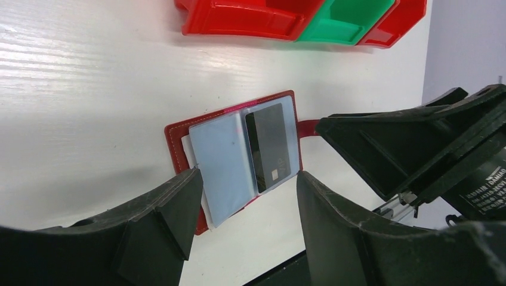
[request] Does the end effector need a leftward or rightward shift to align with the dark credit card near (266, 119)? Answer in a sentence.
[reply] To line up with the dark credit card near (266, 119), the gripper must shift right.
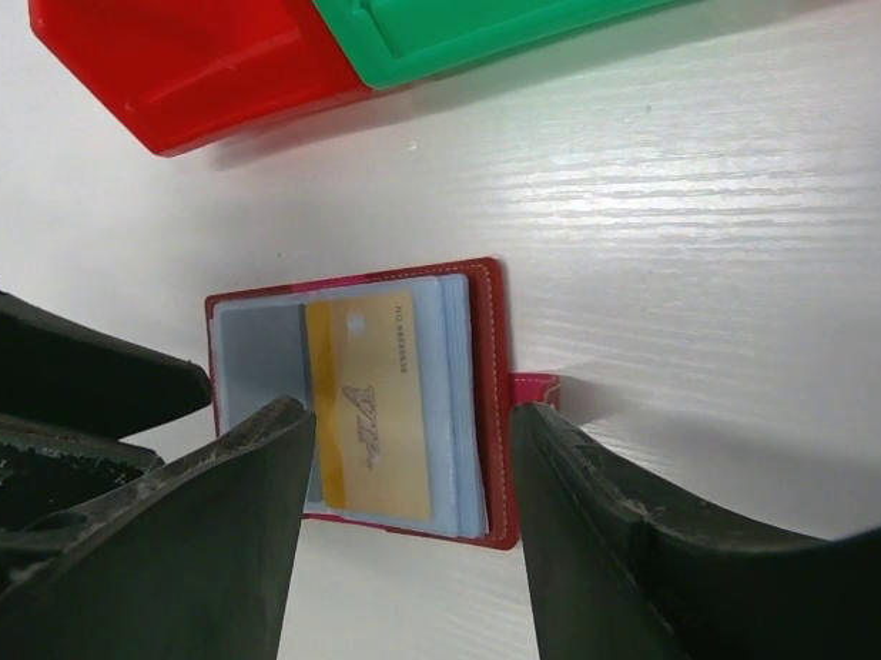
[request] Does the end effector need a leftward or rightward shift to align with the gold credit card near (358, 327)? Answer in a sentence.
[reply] To line up with the gold credit card near (358, 327), the gripper must shift left.
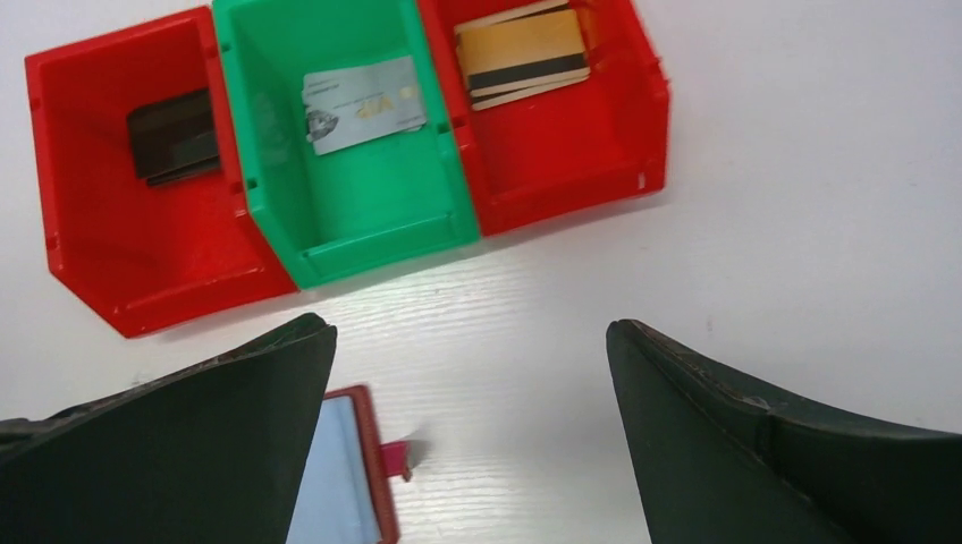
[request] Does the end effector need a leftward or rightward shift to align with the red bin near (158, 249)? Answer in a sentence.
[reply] To line up with the red bin near (158, 249), the gripper must shift left.
